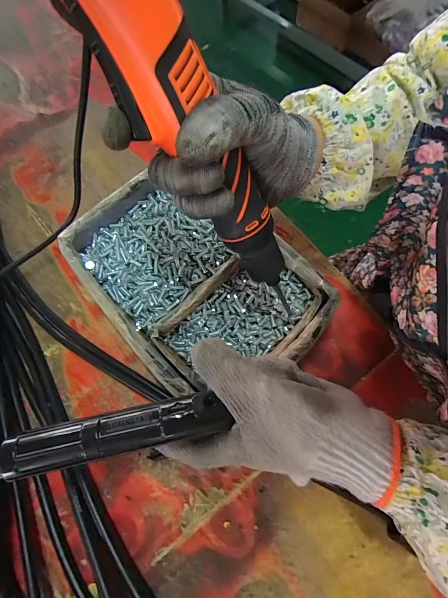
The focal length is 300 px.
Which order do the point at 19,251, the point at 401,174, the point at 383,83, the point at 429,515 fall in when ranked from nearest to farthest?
the point at 429,515 < the point at 401,174 < the point at 383,83 < the point at 19,251

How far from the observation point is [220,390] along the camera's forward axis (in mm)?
203

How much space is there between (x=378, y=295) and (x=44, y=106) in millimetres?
556

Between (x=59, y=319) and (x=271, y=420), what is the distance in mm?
276

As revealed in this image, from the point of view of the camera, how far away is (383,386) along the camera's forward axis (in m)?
0.312

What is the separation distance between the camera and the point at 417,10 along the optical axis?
133.8 centimetres

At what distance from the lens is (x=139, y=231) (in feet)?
1.094

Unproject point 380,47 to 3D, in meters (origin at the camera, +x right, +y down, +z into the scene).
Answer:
(0.770, -1.243, 1.501)

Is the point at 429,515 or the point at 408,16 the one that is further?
the point at 408,16

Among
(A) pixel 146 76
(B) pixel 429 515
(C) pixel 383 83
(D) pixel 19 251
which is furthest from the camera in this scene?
(D) pixel 19 251

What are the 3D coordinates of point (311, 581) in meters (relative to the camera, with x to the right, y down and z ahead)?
(0.074, 0.238, 0.256)

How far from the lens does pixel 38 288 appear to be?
0.368 meters

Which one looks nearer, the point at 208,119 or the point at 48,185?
the point at 208,119

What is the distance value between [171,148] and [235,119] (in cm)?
4.0

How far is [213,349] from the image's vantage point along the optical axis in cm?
20.9

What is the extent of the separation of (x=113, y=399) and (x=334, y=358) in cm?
23.5

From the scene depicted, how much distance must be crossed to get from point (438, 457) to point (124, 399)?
0.878ft

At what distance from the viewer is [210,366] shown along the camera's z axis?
0.206 m

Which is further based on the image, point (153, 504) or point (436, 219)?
point (153, 504)

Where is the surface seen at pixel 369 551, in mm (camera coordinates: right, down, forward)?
(124, 216, 260)

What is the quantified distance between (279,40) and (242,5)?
1.312 feet

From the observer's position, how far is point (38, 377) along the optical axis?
1.075 feet

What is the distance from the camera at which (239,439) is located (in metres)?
0.202
